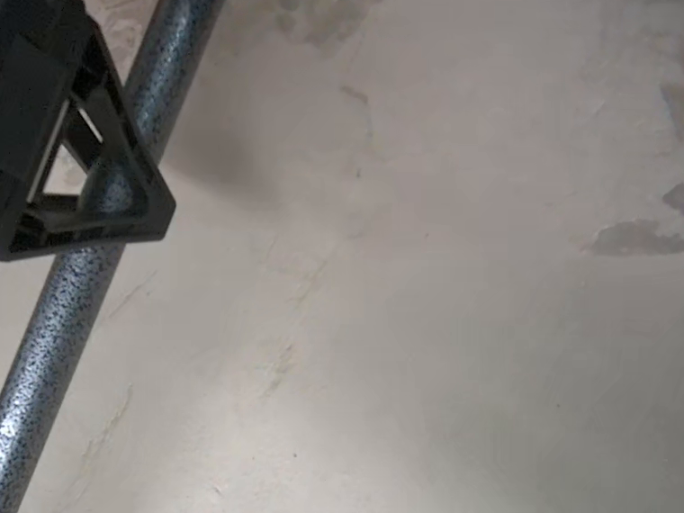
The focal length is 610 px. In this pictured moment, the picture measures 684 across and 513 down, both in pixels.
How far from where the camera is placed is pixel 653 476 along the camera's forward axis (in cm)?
23.9

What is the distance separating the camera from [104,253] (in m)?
0.207

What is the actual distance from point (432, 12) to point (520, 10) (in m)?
0.038

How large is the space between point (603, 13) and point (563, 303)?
0.125 metres

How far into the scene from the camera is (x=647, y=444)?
243 mm

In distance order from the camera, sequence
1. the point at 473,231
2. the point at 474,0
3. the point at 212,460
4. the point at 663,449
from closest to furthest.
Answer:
the point at 663,449, the point at 212,460, the point at 473,231, the point at 474,0

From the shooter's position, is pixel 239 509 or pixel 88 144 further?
pixel 239 509

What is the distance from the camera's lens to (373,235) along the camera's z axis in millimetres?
292

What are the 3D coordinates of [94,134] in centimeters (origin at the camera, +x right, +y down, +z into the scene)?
(-8.9, -4.1, 20.9)

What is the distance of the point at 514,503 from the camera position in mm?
240

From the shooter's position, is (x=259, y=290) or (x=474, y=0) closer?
(x=259, y=290)

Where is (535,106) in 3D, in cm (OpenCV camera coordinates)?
(7.7, -5.8, 30.2)

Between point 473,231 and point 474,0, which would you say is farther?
point 474,0

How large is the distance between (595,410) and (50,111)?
0.212 metres

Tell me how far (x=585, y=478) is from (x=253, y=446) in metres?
0.125

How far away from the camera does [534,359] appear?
260mm

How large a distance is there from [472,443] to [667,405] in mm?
65

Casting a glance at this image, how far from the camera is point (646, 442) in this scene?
243mm

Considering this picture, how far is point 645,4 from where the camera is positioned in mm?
310

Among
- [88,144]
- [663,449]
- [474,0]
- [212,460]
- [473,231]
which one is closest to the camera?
[88,144]

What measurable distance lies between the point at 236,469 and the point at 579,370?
0.139 metres

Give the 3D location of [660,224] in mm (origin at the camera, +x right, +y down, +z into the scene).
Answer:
(114, -9, 273)

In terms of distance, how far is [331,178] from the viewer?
30.7cm
